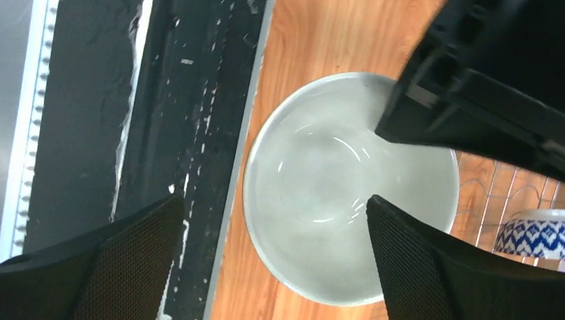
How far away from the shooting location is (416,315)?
3.64 inches

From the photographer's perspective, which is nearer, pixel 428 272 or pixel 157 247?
pixel 428 272

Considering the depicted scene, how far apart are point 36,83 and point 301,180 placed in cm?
18.9

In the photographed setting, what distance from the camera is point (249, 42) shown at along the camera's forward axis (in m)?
0.284

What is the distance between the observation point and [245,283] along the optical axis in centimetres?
32.7

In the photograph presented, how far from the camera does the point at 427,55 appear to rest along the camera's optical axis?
0.363 ft

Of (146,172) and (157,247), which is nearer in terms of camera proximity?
(157,247)

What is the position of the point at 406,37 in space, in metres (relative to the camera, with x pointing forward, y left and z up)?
(0.359, -0.136, 0.135)

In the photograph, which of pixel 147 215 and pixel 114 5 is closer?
pixel 147 215

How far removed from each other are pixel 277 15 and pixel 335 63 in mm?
75

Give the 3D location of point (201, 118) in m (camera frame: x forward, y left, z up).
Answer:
(0.278, 0.068, 0.035)

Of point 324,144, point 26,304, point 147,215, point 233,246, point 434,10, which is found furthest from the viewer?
point 434,10

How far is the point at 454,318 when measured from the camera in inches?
2.80

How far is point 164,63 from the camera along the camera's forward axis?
256 mm

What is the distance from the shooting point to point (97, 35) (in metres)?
0.229

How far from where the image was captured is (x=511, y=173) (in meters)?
0.502

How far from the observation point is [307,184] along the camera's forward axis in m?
0.204

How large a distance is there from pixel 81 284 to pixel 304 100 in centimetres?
12.1

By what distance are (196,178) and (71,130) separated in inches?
3.86

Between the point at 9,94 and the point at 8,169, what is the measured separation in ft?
0.165

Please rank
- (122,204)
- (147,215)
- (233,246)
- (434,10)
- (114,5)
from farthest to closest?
1. (434,10)
2. (233,246)
3. (122,204)
4. (114,5)
5. (147,215)

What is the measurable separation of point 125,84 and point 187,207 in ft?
0.364

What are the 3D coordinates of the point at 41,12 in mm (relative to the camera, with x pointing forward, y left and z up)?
(215, 157, 96)
